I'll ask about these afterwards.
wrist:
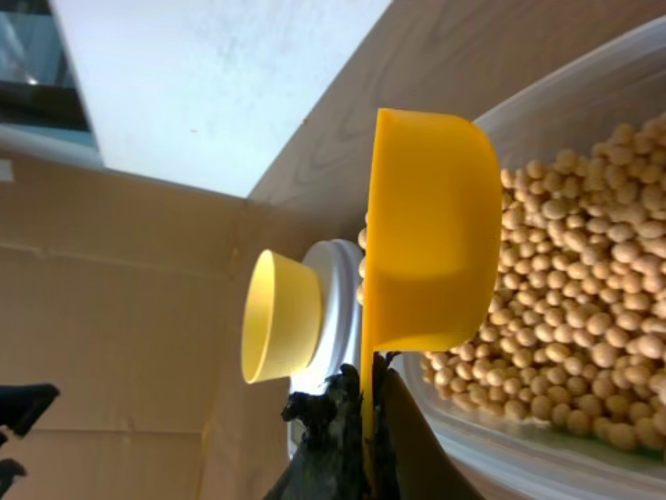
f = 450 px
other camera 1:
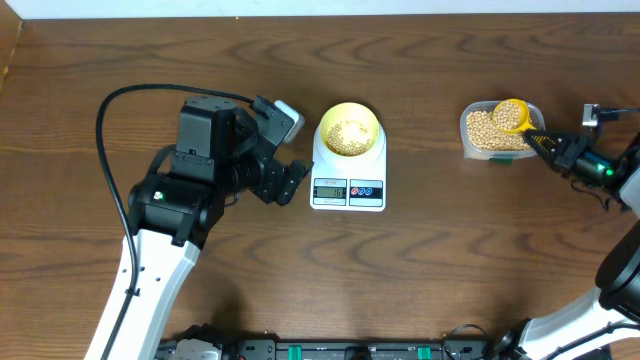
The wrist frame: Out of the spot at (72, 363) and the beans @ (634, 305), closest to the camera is the beans @ (634, 305).
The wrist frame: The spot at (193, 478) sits 1095 mm from the camera.
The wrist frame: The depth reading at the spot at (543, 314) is 156 mm.
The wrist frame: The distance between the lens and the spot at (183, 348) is 1126 mm.
